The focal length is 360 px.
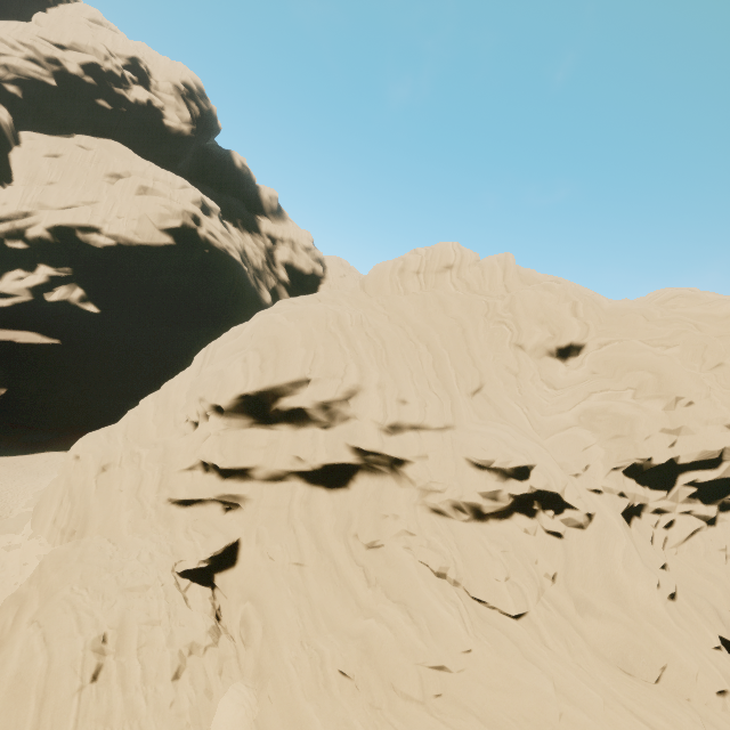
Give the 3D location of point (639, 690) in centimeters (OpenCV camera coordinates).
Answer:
(1141, 1355, 1519)

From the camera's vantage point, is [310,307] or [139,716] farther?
[310,307]

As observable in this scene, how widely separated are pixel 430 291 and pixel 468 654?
2479 cm

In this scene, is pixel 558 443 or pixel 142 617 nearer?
pixel 142 617

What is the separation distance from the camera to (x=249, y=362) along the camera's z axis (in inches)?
929

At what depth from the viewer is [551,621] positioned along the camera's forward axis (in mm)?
17484

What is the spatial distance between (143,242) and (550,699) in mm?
60470

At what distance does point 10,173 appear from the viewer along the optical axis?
4800cm

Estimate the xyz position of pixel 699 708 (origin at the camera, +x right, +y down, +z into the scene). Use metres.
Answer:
(13.46, 13.83, 14.68)

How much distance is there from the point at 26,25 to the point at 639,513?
93358 millimetres

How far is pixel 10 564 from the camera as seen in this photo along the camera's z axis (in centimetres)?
2314

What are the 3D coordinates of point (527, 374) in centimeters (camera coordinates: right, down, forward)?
(1183, 71, 2656)

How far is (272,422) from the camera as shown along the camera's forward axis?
23.6m

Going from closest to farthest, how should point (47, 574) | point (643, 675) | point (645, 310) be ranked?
point (643, 675) → point (47, 574) → point (645, 310)

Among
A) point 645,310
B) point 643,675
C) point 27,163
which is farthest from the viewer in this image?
point 27,163

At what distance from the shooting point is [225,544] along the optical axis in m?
20.9

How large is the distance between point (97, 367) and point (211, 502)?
131ft

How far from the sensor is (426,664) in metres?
15.6

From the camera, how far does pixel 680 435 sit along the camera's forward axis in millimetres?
19953

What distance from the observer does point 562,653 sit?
16.6 meters

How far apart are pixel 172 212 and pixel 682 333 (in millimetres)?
61564

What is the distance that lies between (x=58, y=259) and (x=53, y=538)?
38.7 m
